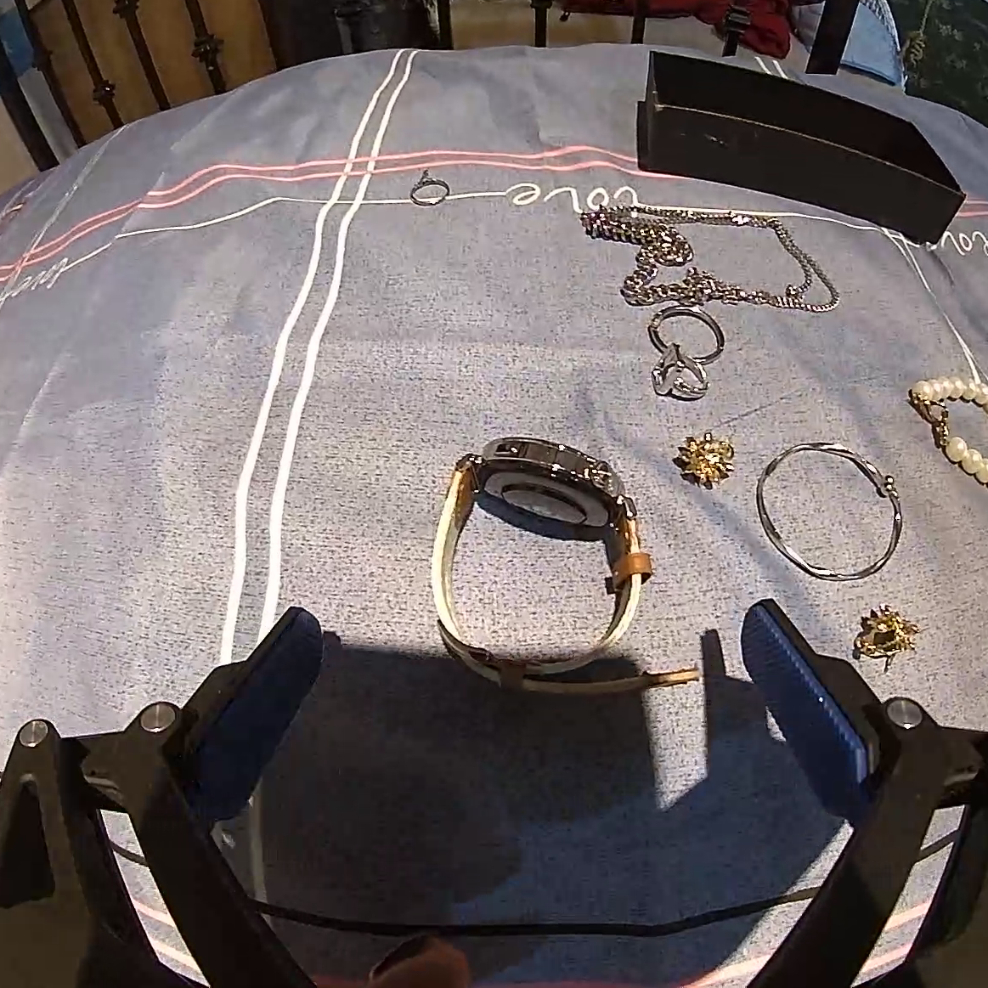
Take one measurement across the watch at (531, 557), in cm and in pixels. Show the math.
Physical size ≈ 6.9 cm
Opposite edges: (488, 443), (584, 694)
Apparent size = √((584 − 488)² + (694 − 443)²) = 269 px
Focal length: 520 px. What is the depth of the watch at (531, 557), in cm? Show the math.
Depth = focal length × physical size / apparent size = 520 × 6.9 / 269 = 13.3 cm
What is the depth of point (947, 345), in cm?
19.2
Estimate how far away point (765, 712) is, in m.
0.120
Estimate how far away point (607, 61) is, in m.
0.304
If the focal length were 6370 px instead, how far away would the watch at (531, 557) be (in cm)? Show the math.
Depth = focal length × physical size / apparent size = 6370 × 6.9 / 269 = 163.4 cm
